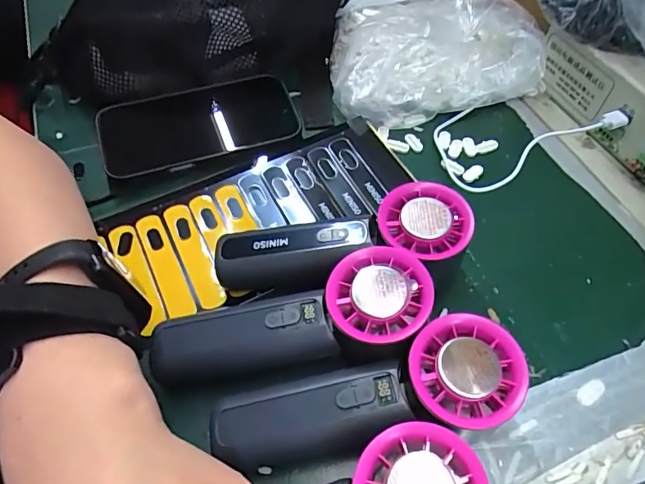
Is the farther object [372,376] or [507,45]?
[507,45]

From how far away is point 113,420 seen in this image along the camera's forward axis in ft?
0.56

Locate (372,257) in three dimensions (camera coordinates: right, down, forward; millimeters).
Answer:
(29, 9, 265)

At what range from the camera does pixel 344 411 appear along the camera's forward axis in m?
0.23

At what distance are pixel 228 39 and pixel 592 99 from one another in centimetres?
30.8

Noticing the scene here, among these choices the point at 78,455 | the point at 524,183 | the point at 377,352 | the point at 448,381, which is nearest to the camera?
the point at 78,455

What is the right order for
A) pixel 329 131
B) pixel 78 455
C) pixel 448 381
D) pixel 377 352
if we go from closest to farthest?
pixel 78 455 < pixel 448 381 < pixel 377 352 < pixel 329 131

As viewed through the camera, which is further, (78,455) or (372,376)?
(372,376)

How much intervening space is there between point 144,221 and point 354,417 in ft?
0.68

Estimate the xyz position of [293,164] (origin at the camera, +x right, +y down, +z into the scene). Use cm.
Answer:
(-2.2, -6.1, 36.7)

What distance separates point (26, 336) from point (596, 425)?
0.28 m

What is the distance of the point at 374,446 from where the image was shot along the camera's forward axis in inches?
8.18

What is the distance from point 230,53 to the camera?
40.5cm

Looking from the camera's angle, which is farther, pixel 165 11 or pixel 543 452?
pixel 165 11

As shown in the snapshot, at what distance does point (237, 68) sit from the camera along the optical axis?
414 millimetres

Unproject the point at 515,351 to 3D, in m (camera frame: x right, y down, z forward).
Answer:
(0.098, 0.055, 0.230)

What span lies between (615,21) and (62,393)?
0.43 metres

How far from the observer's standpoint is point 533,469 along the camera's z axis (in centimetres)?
24.7

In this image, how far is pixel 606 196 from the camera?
35.7cm

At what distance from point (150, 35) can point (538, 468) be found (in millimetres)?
396

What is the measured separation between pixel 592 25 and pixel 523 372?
0.29 m

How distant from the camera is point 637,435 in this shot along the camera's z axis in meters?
0.25

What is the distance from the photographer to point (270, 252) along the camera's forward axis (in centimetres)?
28.9
